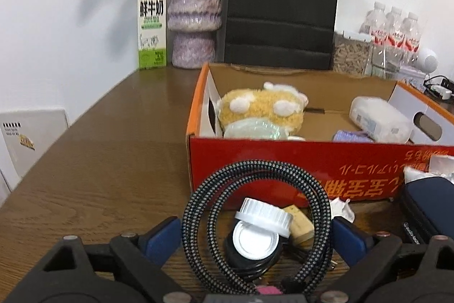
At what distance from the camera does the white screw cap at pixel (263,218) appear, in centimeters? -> Approximately 17.3 cm.
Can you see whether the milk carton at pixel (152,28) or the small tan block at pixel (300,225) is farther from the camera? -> Probably the milk carton.
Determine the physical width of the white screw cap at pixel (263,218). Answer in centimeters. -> 1.7 cm or so.
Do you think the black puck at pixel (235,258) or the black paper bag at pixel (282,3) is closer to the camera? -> It's the black puck.
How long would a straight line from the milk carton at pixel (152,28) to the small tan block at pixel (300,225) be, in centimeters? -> 59.0 cm or so.
